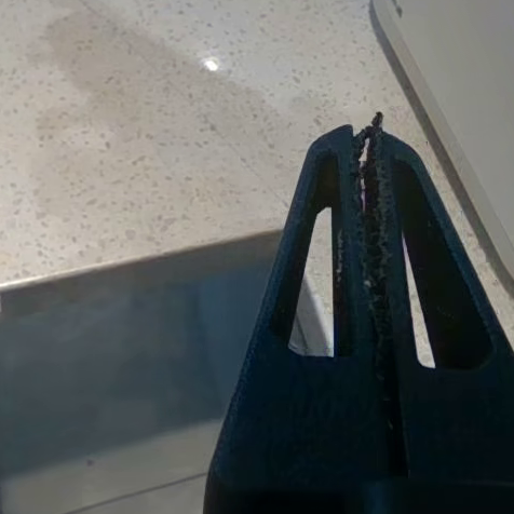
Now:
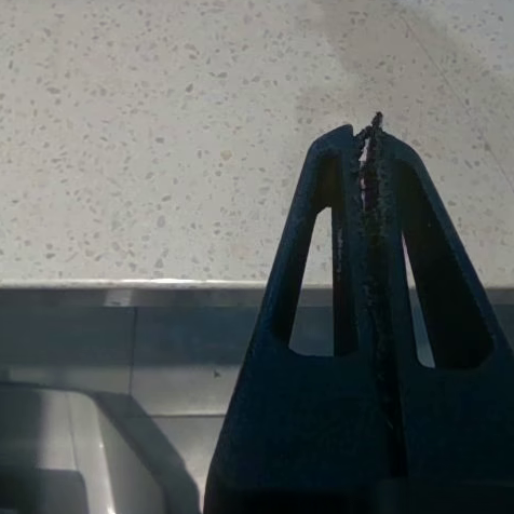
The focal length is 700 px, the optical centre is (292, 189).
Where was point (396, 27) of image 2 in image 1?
[120, 47]
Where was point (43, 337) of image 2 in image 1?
out of view
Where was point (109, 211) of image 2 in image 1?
out of view
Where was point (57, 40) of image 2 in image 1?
out of view
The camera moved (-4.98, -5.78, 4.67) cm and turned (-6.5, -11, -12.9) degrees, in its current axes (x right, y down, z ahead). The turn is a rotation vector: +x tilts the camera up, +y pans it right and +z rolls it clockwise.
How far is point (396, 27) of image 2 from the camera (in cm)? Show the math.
In image 1: (120, 47)
Lens distortion: small
Without the rotation = (120, 47) rotated by (6.5, 11, 12.9) degrees = (298, -54)
Disparity in x = 298 - 396 = -98 px
Pixels from centre = 298 - 292 = 6 px
Depth = (focal length * move right - pixels from centre * move ahead) / disparity = (700 * (-4.98) - 6 * 4.67) / (-98) = (-3486 - 28.02) / (-98) = -3514.02 / (-98) = 35.9 cm
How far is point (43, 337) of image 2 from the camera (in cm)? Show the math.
In image 1: out of view, so can't triangulate
Depth ≈ 112.3 cm
